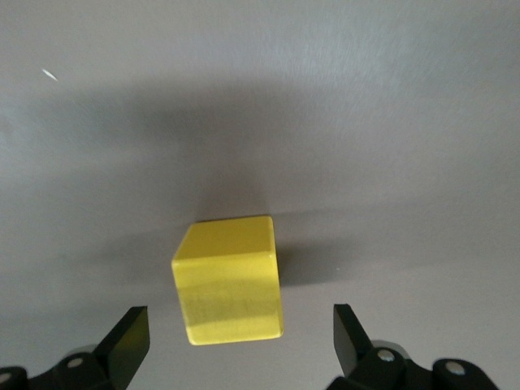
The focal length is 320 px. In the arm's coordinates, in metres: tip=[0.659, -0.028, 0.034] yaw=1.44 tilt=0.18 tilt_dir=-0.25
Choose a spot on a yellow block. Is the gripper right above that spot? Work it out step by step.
Yellow block: at (224, 267)
Spot straight below the gripper: (241, 310)
Error right in the picture ≈ -0.006 m
Error up in the picture ≈ 0.029 m
Picture right, in the arm's axes = (cos(yaw), sin(yaw)) = (cos(1.44), sin(1.44)) = (0.130, 0.991)
Picture up, in the arm's axes = (-sin(yaw), cos(yaw)) = (-0.991, 0.130)
Move = error right × picture right + error up × picture up = -0.006 × (0.130, 0.991) + 0.029 × (-0.991, 0.130) = (-0.030, -0.002) m
New position = tip + move = (0.659, -0.028) + (-0.030, -0.002) = (0.629, -0.030) m
Length of the move = √((-0.030)² + (-0.002)²) = 0.030 m
Lined up (within 0.02 m)? 0.030 ≥ 0.02, so no
